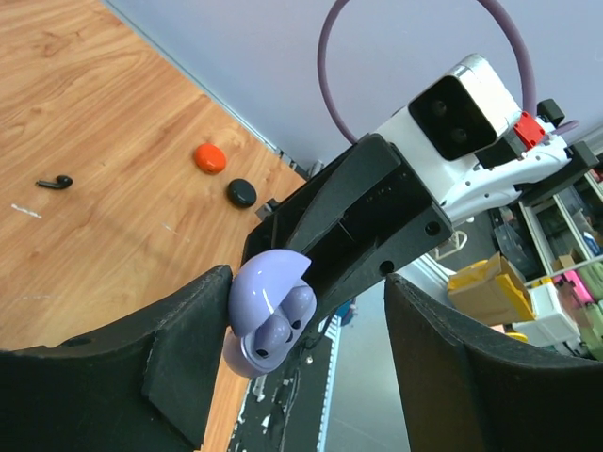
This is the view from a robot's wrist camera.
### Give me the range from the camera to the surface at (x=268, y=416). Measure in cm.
42.9 cm

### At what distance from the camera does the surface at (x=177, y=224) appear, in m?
0.474 m

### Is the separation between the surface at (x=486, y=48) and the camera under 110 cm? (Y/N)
Y

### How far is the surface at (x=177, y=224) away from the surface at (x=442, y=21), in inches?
20.6 in

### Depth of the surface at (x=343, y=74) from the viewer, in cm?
68.1 cm

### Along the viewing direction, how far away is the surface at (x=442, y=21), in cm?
59.3 cm

